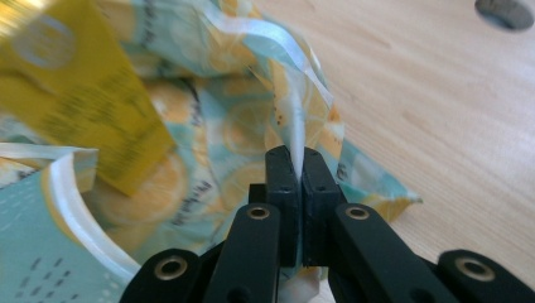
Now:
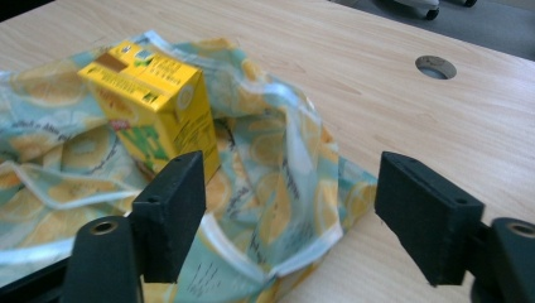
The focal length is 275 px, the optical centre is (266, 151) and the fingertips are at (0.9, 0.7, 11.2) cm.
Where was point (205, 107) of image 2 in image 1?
[117, 62]
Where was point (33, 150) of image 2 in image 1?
out of view
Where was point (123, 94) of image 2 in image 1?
out of view
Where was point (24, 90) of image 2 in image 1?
out of view
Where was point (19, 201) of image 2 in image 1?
out of view
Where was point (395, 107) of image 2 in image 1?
[437, 71]
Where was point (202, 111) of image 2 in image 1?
[110, 69]
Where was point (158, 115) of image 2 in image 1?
out of view
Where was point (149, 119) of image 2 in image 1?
out of view
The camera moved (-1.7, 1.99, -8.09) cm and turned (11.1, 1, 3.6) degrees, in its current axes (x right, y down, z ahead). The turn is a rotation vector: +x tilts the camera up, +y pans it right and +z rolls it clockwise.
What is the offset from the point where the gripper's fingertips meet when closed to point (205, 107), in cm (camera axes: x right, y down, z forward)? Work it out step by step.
In image 1: (117, 62)
Lens distortion: small
Without the rotation = (117, 62) rotated by (-11.1, -1, -3.6) degrees = (113, 127)
Shift in x = 113 - 205 = -92 px
Pixels from centre = 113 - 266 = -153 px
Depth = (focal length * move right - pixels from centre * move ahead) / shift = (275 * (-1.7) - (-153) * (-8.09)) / (-92) = (-467.5 - 1237.77) / (-92) = -1705.27 / (-92) = 18.5 cm
Right of the camera = (x - centre x) * depth / focal length = (205 - 266) * 18.5 / 275 = -4.1 cm
Down from the camera = (y - centre y) * depth / focal length = (107 - 151) * 18.5 / 275 = -3.0 cm
Offset = (right, down, depth) - fingertips = (-4.1, -3.0, 18.5) - (0.9, 0.7, 11.2) = (-5.0, -3.7, 7.3) cm
Between the fingers? no
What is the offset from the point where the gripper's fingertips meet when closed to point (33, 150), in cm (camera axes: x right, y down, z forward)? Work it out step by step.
In image 1: out of view, so can't triangulate
Estimated depth: about 21.8 cm
Right of the camera: about -18.7 cm
Down from the camera: about 0.0 cm
Offset = (right, down, depth) - fingertips = (-18.7, 0.0, 21.8) - (0.9, 0.7, 11.2) = (-19.6, -0.7, 10.6) cm
Between the fingers? no
